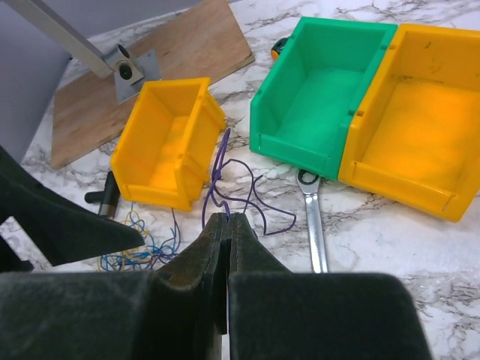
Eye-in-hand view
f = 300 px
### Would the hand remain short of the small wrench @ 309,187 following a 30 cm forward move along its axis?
Nope.

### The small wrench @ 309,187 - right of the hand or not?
Yep.

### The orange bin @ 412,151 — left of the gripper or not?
Nope.

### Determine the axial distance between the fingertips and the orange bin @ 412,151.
16.1 cm.

